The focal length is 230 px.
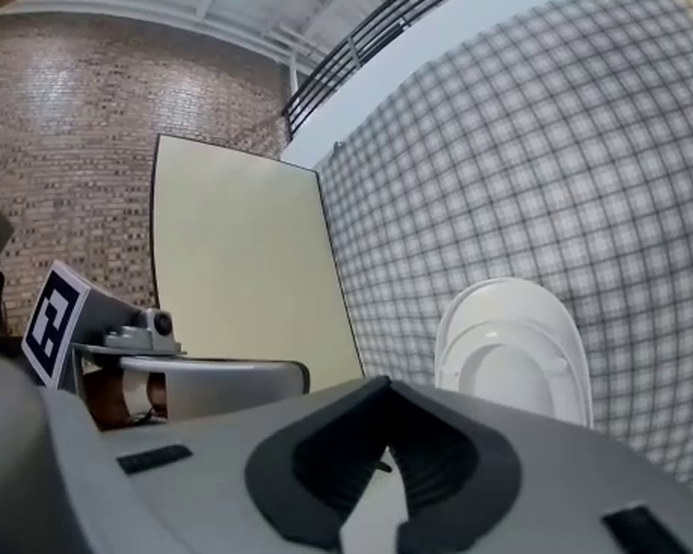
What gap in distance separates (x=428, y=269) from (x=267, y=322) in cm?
47.0

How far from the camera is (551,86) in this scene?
0.774 feet

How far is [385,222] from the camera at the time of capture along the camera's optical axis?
0.59 m

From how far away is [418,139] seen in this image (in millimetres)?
475

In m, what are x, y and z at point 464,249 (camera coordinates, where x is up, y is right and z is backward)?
(0.057, 0.247, -0.436)

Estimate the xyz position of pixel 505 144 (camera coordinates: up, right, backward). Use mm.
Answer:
(262, 301, -336)

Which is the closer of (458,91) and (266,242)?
(458,91)

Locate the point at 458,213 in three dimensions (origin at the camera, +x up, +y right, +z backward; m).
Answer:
(0.136, 0.236, -0.436)

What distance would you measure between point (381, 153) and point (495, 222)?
0.36 metres

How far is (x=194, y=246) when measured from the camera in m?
0.61

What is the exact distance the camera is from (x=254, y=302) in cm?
65.4

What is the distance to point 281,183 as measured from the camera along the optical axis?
2.483 feet

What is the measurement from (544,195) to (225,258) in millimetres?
786

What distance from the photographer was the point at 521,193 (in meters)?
0.33

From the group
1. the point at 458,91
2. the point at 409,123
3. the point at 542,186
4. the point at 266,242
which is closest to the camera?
the point at 542,186

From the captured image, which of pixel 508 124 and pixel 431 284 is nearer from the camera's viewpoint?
pixel 508 124

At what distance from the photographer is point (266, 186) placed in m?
0.73

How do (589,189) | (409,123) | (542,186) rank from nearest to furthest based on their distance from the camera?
(589,189)
(542,186)
(409,123)

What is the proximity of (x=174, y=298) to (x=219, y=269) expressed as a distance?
0.14 m

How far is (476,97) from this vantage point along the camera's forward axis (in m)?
0.36

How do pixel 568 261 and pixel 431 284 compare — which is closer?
pixel 568 261

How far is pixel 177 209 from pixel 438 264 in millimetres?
735

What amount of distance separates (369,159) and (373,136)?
66mm
